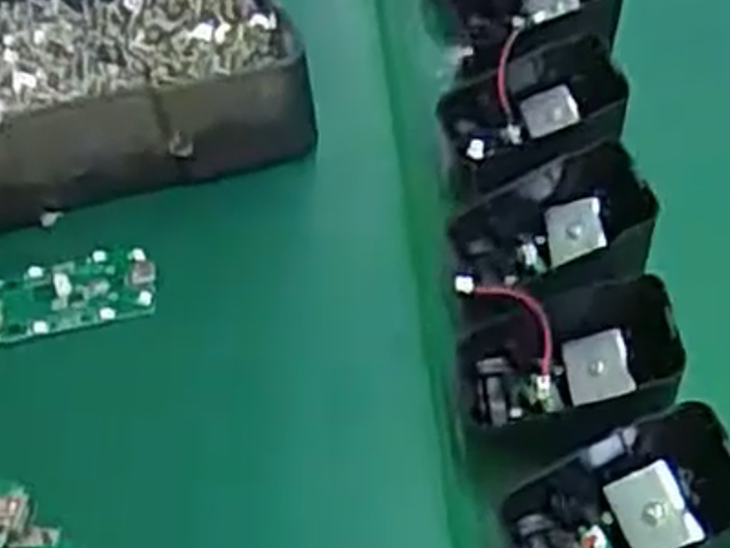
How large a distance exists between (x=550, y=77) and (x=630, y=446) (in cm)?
17.3

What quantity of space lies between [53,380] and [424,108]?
19.1 cm

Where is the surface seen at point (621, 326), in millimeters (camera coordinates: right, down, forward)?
(83, 17, 373)

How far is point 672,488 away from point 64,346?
0.270 metres

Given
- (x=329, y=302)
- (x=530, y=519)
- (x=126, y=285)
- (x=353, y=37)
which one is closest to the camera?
(x=530, y=519)

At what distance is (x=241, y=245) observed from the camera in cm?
48.0

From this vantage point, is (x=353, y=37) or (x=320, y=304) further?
(x=353, y=37)

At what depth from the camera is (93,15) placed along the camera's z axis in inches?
20.12

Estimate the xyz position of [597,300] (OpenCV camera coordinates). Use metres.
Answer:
(0.075, 0.008, 0.374)

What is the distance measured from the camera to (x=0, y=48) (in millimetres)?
489

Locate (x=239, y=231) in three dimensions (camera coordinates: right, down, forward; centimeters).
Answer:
(-4.8, -1.6, 47.8)

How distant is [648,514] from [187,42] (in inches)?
10.90

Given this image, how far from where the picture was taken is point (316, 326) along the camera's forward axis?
0.490 metres

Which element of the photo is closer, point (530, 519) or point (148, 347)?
point (530, 519)

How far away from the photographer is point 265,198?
47.4cm

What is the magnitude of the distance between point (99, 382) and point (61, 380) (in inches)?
0.60

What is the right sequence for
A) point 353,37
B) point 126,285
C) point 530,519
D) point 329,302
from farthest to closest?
point 353,37 → point 329,302 → point 126,285 → point 530,519

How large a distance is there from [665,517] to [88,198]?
0.246 meters

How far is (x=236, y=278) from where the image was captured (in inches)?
19.06

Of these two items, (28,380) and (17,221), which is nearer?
(17,221)

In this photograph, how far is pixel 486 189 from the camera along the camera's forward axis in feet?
1.410

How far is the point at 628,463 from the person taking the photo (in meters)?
0.341

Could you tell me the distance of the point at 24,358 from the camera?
0.502 metres
